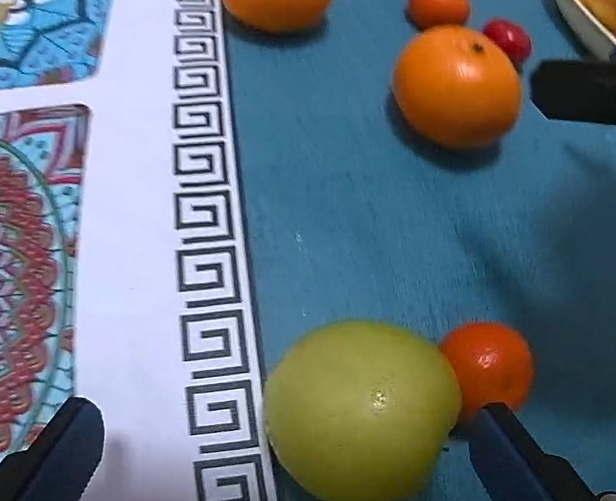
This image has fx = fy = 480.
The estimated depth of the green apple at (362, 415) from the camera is 11 centimetres.
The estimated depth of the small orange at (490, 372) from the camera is 14 centimetres.
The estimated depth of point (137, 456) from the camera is 13 centimetres.
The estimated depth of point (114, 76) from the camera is 20 centimetres.
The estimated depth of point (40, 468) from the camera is 7 centimetres.
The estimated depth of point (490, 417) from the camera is 10 centimetres.
